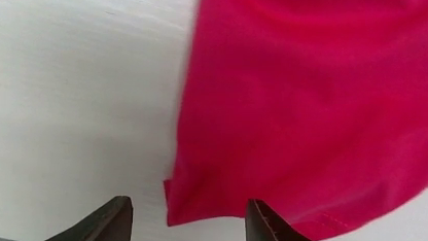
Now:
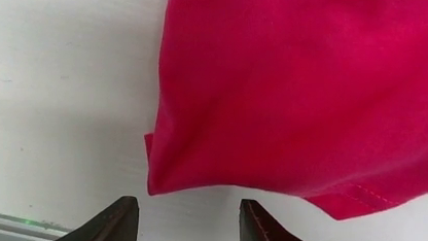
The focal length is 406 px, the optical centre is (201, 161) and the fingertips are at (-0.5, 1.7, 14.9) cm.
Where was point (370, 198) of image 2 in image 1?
[335, 224]
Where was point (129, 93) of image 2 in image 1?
[149, 149]
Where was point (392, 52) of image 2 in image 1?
[341, 121]
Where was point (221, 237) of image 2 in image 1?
out of view
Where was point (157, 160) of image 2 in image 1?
[175, 199]
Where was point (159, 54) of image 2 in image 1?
[177, 121]
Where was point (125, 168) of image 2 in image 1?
[146, 206]
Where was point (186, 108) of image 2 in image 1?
[196, 160]
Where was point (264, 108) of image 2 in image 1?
[254, 160]
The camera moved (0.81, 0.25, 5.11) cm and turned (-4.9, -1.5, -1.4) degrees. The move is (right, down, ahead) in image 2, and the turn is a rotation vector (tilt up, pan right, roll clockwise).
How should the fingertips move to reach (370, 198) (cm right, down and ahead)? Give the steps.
Match in image 1: (335, 224)
Lens distortion: small
Without the rotation = (335, 224) rotated by (4.9, 1.5, 1.4) degrees = (344, 193)
Shift in x = 344 - 370 = -26 px
Pixels from centre = 344 - 201 = 143 px
Depth = (focal length · move right - pixels from centre · move ahead) / shift = (406 · 0.81 - 143 · 5.11) / (-26) = (328.86 - 730.73) / (-26) = -401.87 / (-26) = 15.5 cm
Right of the camera = (x - centre x) · depth / focal length = (370 - 201) · 15.5 / 406 = 6.5 cm
Down from the camera = (y - centre y) · depth / focal length = (198 - 161) · 15.5 / 406 = 1.4 cm
From the fingertips = (right, down, depth) - fingertips = (6.5, 1.4, 15.5) - (-0.5, 1.7, 14.9) = (7.0, -0.3, 0.6) cm
Between the fingers? no
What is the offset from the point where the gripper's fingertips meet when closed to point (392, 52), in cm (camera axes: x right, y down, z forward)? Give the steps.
Match in image 1: (341, 121)
Lens distortion: small
Without the rotation = (341, 121) rotated by (4.9, 1.5, 1.4) degrees = (356, 89)
Shift in y = 89 - 52 = 37 px
Pixels from centre = 89 - 161 = -72 px
Depth = (focal length · move down - pixels from centre · move ahead) / shift = (406 · 0.25 - (-72) · 5.11) / 37 = (101.5 - (-367.92)) / 37 = 469.42 / 37 = 12.7 cm
Right of the camera ≈ 6.1 cm
Down from the camera ≈ -3.5 cm
From the fingertips = (right, down, depth) - fingertips = (6.1, -3.5, 12.7) - (-0.5, 1.7, 14.9) = (6.6, -5.2, -2.2) cm
Between the fingers? no
